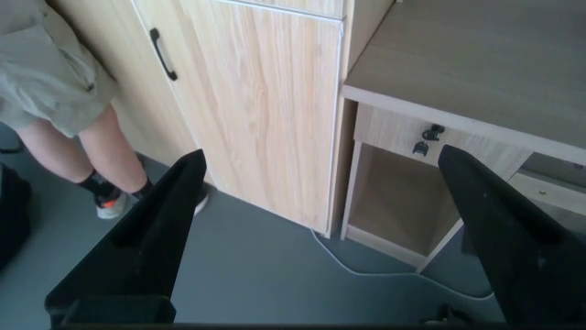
I want to know how far the cabinet @ x=265, y=101 is from the camera. In millimetres, please. Roughly is fine.

approx. 585 mm

i need the depth for the point at x=165, y=39
In millimetres, please. Roughly is fine.

approx. 580 mm

What's the camera depth reading for the point at x=438, y=214, in millimetres? Roughly is fine.

approx. 914 mm

What's the z-distance of the point at x=419, y=265 from the camera, in millimetres? Roughly is fine.

approx. 894 mm

Which of the point at x=103, y=90 and the point at x=173, y=79 is at the greater distance from the camera?

the point at x=103, y=90

